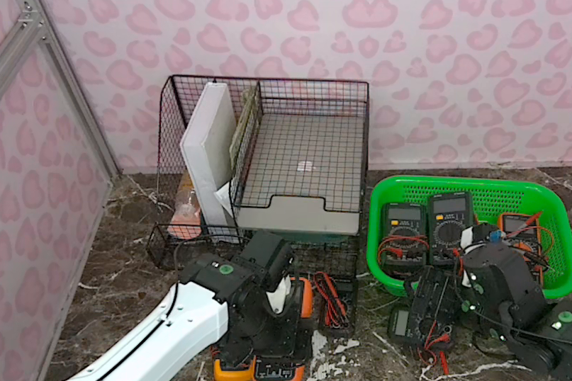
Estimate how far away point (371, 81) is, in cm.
108.6
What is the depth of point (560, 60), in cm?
106.3
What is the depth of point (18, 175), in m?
0.94
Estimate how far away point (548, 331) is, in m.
0.57
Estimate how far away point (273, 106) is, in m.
1.10
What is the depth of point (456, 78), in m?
1.09
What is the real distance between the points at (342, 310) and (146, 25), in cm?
64.6
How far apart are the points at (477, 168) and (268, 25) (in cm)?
57.2
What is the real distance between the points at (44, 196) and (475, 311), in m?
0.83
